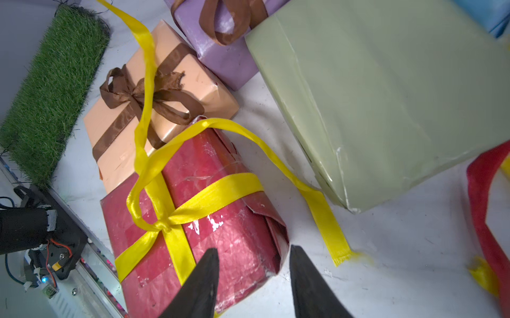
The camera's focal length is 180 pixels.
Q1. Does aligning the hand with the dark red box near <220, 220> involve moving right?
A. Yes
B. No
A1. B

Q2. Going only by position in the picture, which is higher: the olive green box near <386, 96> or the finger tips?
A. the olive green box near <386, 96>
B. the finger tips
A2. A

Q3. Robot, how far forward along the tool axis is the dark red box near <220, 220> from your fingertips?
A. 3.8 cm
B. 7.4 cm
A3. A

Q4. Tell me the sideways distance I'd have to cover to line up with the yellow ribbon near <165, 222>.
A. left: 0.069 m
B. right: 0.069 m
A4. A

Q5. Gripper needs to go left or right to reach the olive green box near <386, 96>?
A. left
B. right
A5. B

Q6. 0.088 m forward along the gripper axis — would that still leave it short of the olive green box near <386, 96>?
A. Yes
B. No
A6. B

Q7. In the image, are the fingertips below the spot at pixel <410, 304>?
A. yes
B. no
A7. B

